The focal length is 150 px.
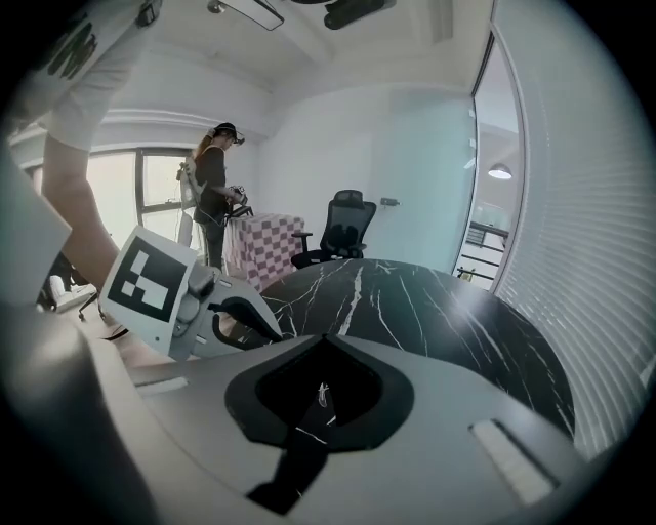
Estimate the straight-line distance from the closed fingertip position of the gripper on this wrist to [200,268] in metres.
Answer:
0.123

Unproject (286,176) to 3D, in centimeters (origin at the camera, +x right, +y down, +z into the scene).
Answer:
(-61.2, -122.5, 211.4)

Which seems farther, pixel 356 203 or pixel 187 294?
pixel 356 203

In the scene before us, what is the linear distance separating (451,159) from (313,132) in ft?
5.571

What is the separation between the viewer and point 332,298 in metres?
0.377

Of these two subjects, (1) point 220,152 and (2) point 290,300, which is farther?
(1) point 220,152

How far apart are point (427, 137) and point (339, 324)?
6.194ft

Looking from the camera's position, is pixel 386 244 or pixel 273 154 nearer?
pixel 386 244

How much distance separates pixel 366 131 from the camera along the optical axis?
1.429 metres

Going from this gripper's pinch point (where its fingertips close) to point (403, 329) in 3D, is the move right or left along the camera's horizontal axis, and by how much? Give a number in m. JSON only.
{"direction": "right", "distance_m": 0.164}

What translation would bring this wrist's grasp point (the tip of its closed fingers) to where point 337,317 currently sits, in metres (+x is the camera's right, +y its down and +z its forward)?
(0.029, 0.071, 0.207)

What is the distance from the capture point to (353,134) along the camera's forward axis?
1508 mm

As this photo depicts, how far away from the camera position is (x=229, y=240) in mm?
1407

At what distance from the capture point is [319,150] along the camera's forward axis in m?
1.762

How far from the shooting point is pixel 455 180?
3.813 ft

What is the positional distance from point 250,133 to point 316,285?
2.822 metres

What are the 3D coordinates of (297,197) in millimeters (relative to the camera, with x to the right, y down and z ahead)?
(-422, -873, 2092)

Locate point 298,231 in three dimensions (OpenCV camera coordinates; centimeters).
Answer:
(-28.6, -27.3, 150.9)

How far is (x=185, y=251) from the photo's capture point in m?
0.113

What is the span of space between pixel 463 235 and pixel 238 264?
223.7cm

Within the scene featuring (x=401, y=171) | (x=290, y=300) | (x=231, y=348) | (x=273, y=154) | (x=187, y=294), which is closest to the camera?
(x=187, y=294)

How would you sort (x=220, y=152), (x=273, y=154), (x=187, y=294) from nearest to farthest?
(x=187, y=294) → (x=220, y=152) → (x=273, y=154)

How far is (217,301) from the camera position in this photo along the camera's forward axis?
0.479 ft

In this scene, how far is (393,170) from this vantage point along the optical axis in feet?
4.680

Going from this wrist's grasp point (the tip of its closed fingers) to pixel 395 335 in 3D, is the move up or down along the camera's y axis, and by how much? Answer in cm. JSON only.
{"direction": "down", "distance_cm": 9.8}

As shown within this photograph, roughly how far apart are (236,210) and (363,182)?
136.7cm

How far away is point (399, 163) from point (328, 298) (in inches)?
65.26
